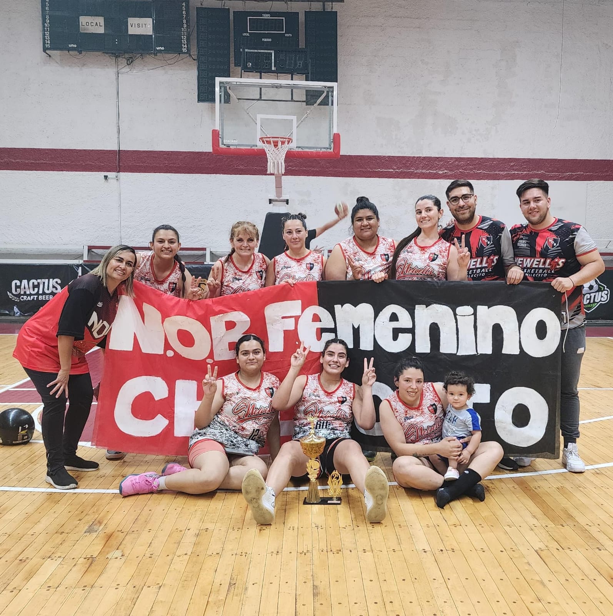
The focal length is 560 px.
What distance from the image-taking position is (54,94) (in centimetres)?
1284

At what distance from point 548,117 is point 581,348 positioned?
10841mm

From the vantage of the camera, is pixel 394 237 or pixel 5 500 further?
pixel 394 237

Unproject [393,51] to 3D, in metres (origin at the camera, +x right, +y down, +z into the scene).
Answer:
(2.05, -6.00, 13.02)

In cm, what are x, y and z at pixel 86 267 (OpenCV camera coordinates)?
(-470, -87, 1185)

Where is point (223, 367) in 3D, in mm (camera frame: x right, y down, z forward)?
(-654, 466, 4387)

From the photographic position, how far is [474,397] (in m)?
4.25

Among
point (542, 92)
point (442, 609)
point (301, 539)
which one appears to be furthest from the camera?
point (542, 92)

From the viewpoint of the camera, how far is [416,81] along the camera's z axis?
13070mm

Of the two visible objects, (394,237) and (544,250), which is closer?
(544,250)

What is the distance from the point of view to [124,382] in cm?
437

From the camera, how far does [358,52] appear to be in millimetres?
12969

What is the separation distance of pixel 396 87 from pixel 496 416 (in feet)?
35.1

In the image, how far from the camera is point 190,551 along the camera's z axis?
3.04 metres

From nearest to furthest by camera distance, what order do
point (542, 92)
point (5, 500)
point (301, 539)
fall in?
point (301, 539) < point (5, 500) < point (542, 92)

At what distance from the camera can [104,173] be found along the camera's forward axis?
42.5 feet

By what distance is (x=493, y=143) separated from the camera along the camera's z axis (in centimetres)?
1322

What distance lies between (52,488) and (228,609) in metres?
2.08

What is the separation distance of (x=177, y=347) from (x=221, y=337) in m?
0.36

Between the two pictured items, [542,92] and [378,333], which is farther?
[542,92]

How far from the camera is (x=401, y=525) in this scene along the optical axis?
3.34 metres

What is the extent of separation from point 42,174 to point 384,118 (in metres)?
8.09

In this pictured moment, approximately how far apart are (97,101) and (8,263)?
4262mm
